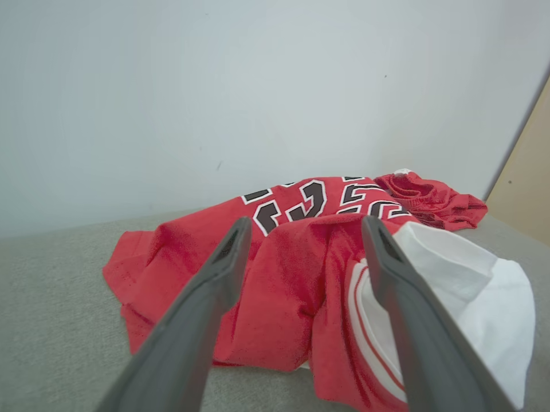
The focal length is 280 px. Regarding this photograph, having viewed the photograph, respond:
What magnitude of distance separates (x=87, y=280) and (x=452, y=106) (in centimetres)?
87.7

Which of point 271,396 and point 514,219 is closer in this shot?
point 271,396

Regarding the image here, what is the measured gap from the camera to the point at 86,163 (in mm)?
432

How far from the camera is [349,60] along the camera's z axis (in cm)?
54.8

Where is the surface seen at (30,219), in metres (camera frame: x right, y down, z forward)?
(-0.357, 0.020, 0.419)

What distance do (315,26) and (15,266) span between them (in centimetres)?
54.5

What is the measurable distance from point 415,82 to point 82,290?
2.398 ft

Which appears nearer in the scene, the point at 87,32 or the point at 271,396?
the point at 271,396

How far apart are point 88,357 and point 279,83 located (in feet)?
1.64

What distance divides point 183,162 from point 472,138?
34.00 inches

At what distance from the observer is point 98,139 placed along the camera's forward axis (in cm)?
42.9

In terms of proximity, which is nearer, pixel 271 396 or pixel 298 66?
pixel 271 396

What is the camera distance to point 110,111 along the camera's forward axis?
424 mm

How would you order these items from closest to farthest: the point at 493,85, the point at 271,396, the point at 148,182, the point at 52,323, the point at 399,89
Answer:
the point at 271,396, the point at 52,323, the point at 148,182, the point at 399,89, the point at 493,85

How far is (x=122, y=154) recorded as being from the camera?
1.487ft

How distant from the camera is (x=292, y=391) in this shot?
183mm

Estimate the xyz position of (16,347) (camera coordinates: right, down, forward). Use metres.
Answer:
(-0.168, 0.092, 0.180)

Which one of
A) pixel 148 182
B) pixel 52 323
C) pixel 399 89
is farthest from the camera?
pixel 399 89

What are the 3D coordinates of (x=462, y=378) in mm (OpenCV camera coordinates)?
(36, 34, 47)

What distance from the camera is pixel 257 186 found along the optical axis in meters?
0.60

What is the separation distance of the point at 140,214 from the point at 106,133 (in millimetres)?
144

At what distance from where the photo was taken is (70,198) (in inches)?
17.25

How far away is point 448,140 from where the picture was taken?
776 millimetres
